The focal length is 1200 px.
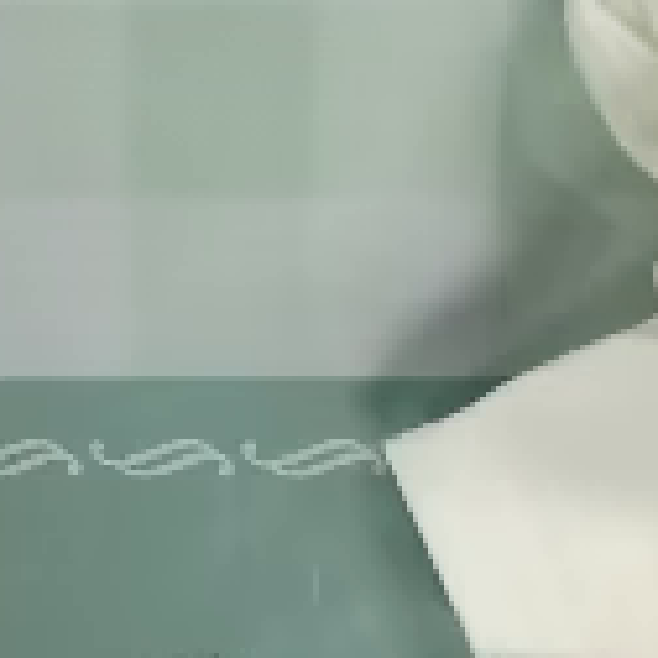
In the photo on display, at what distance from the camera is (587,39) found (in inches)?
10.89

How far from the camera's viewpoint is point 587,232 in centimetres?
28.3

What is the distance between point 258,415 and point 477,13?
0.329 feet

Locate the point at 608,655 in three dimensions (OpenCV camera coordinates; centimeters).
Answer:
(6.8, 7.9, 29.4)

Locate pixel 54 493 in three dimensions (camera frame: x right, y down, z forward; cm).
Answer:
(-6.6, 3.9, 28.1)

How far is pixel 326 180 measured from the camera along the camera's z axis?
275 millimetres

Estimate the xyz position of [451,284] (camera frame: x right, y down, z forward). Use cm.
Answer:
(2.8, -1.0, 28.2)

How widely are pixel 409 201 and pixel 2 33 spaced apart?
0.319 feet

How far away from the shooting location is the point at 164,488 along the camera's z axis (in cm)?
28.3

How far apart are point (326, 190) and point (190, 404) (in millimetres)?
58

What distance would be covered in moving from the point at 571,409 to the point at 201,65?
0.114 meters

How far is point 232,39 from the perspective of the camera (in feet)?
0.884

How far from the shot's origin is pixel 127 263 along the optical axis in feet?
0.900

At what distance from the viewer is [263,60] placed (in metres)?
0.271

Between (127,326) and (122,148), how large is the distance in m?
0.040

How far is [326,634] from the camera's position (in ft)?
0.959

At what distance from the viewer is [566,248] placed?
11.14 inches

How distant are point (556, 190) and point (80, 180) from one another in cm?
10.6
